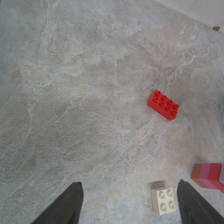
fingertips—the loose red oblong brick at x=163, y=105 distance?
approximately 18.6 centimeters
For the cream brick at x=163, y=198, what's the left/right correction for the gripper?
5.2 centimeters right
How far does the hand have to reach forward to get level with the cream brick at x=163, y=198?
approximately 6.7 centimeters
